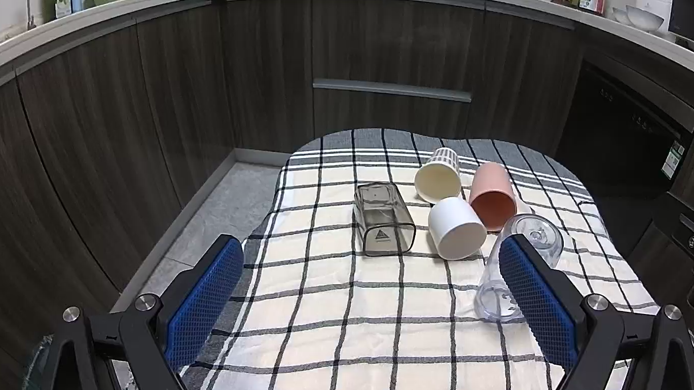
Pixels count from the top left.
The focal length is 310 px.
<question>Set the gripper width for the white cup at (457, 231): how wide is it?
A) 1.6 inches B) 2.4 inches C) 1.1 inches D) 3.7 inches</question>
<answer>B</answer>
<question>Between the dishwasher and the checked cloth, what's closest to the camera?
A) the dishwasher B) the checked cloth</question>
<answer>B</answer>
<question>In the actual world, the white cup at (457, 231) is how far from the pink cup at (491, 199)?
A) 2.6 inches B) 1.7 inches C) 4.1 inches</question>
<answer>C</answer>
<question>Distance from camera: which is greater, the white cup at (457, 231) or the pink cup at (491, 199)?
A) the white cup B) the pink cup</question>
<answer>B</answer>
